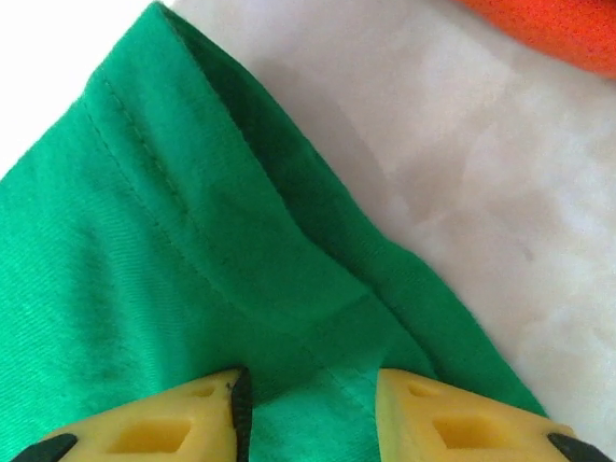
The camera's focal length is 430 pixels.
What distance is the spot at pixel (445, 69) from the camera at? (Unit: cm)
The z-distance from the camera to the spot at pixel (445, 69) is 8.5 centimetres.
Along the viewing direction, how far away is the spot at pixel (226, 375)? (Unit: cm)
The estimated depth of the spot at pixel (226, 375) from the camera is 8.6 centimetres.
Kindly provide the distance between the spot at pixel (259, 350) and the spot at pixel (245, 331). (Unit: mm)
The spot at pixel (259, 350) and the spot at pixel (245, 331) sit about 5 millimetres from each other.
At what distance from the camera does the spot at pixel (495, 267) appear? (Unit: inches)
Measured from the camera, the spot at pixel (495, 267) is 3.4 inches away.
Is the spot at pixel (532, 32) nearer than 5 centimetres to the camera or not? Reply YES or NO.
NO
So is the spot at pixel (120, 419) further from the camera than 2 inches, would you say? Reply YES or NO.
YES
